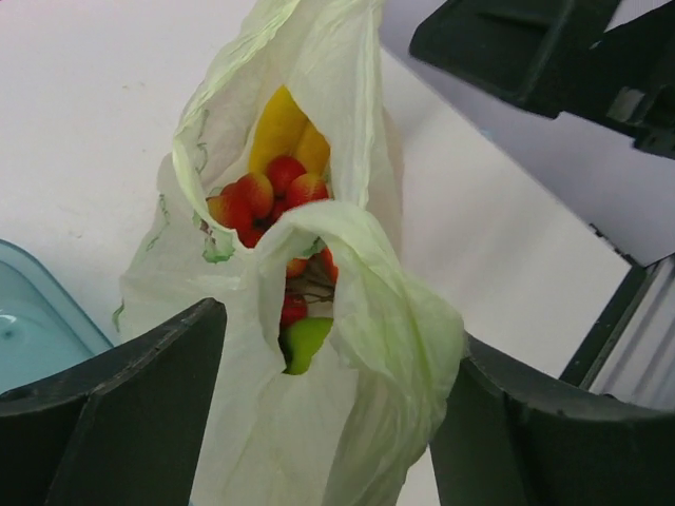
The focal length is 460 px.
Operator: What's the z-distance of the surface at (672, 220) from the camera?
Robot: ~519 millimeters.
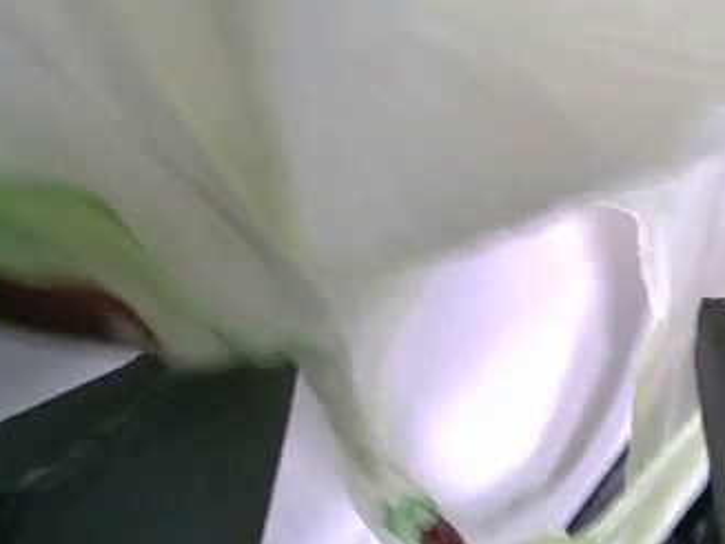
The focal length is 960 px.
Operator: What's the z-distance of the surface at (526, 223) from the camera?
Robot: ~224 millimeters.
